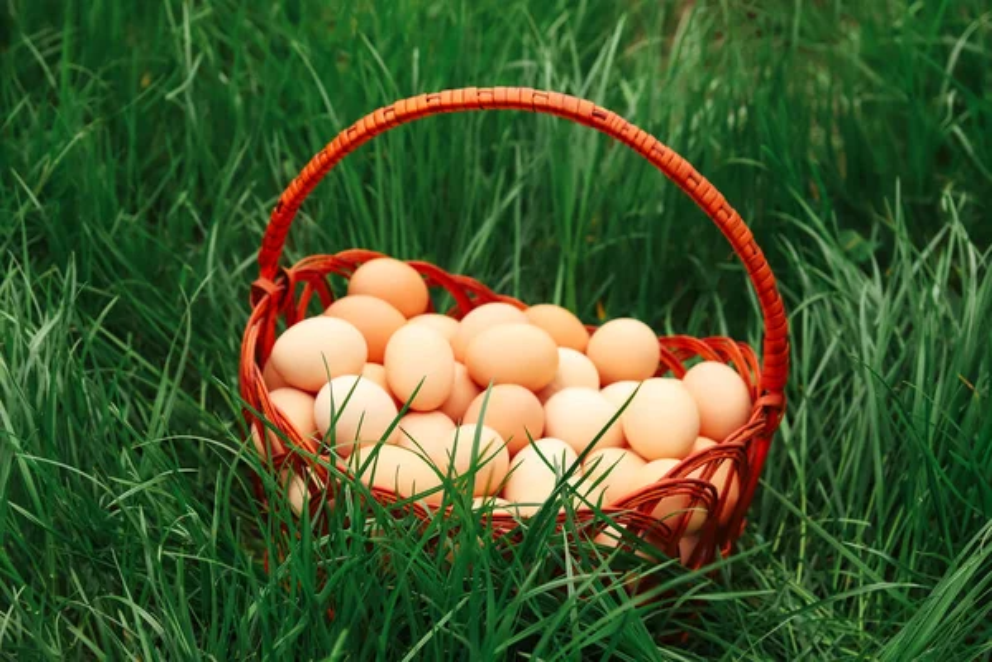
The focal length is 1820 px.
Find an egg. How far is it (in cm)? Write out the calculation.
Position in the image: (318, 351)
Opposite edges: (271, 361), (364, 341)
Apparent size = sqrt((364 - 271)**2 + (361 - 341)**2) = 95 px
Physical size ~ 5.7 cm
Distance from the camera = focal length * physical size / apparent size = 1820 * 5.7 / 95 = 109.2 cm
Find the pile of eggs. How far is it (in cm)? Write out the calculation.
Position in the image: (493, 398)
Opposite edges: (265, 368), (736, 427)
Apparent size = sqrt((736 - 265)**2 + (427 - 368)**2) = 475 px
Physical size ~ 28.4 cm
Distance from the camera = focal length * physical size / apparent size = 1820 * 28.4 / 475 = 108.8 cm
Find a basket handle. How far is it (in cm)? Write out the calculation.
Position in the image: (582, 118)
Opposite edges: (339, 133), (761, 252)
Apparent size = sqrt((761 - 339)**2 + (252 - 133)**2) = 438 px
Physical size ~ 25.0 cm
Distance from the camera = focal length * physical size / apparent size = 1820 * 25.0 / 438 = 103.9 cm
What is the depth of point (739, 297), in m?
1.288
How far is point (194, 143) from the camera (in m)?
1.301
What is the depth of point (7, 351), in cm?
107.0
